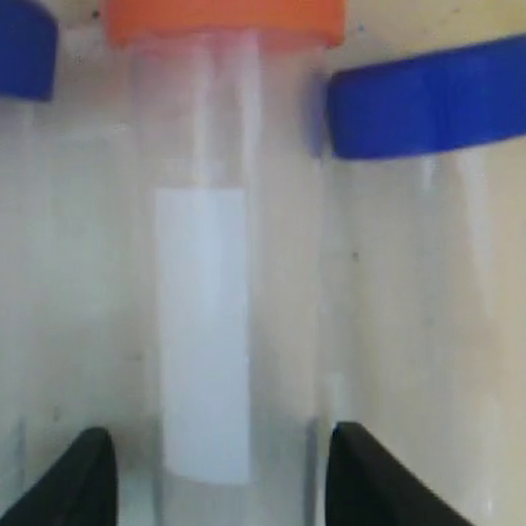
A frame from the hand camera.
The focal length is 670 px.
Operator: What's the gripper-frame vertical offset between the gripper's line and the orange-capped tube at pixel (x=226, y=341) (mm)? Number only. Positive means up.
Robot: 27
